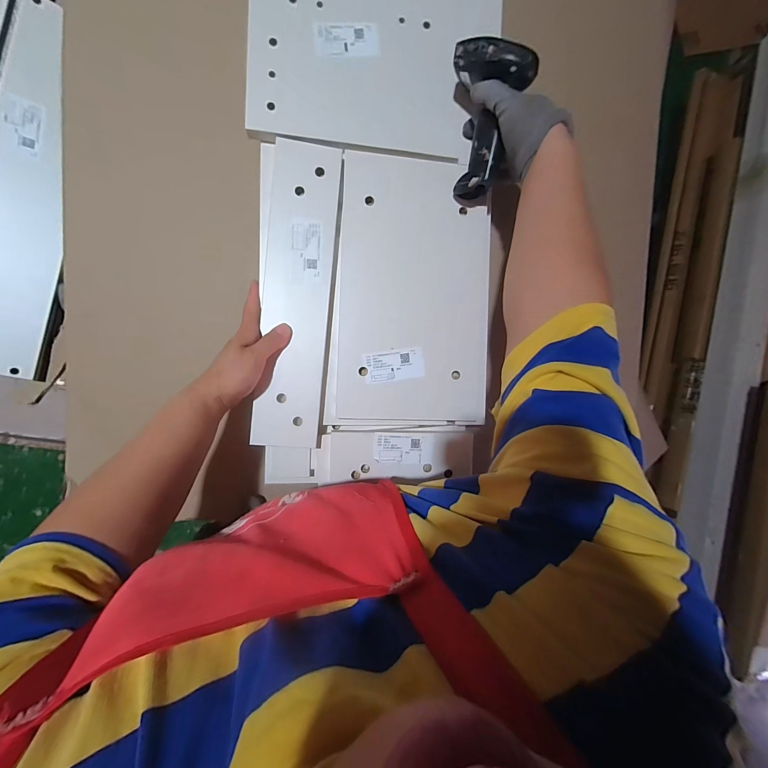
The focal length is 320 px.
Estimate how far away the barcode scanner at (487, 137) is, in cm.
38.0
